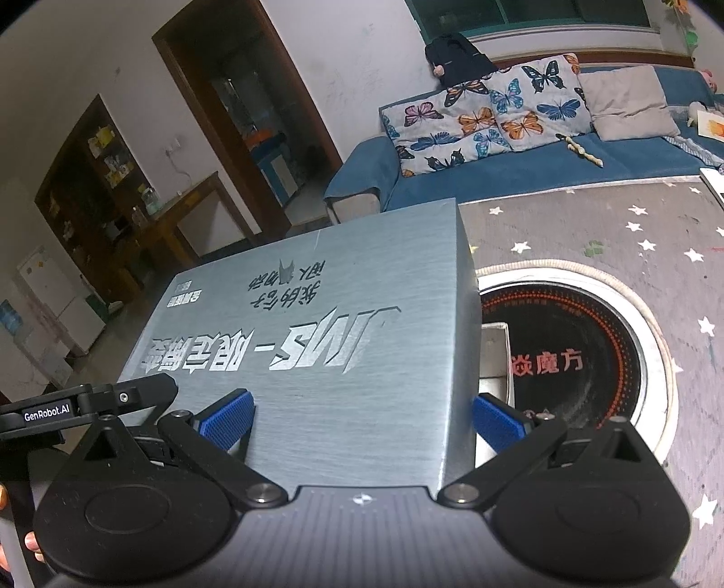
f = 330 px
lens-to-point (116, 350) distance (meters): 2.65
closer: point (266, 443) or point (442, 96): point (266, 443)
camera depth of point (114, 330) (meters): 3.10
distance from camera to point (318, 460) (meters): 0.11
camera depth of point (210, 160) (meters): 2.19
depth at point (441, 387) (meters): 0.11
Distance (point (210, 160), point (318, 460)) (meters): 2.67
